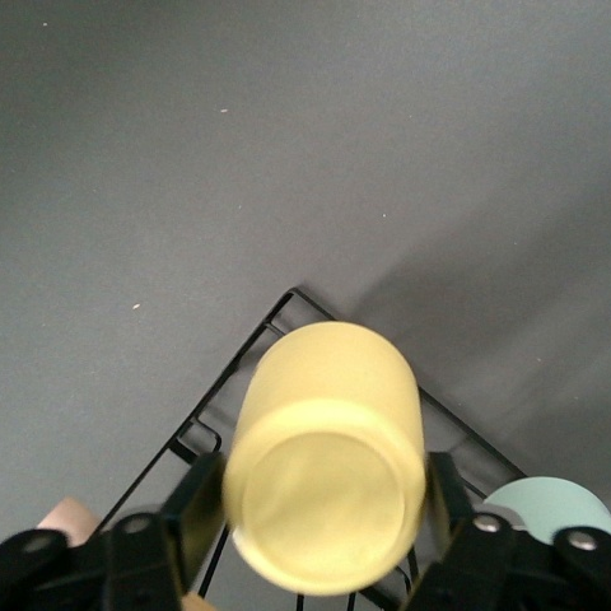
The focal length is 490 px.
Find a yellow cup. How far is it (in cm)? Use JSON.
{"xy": [325, 460], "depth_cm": 13.6}
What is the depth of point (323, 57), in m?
0.28
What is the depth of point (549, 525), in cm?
21.3
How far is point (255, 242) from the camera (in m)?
0.30
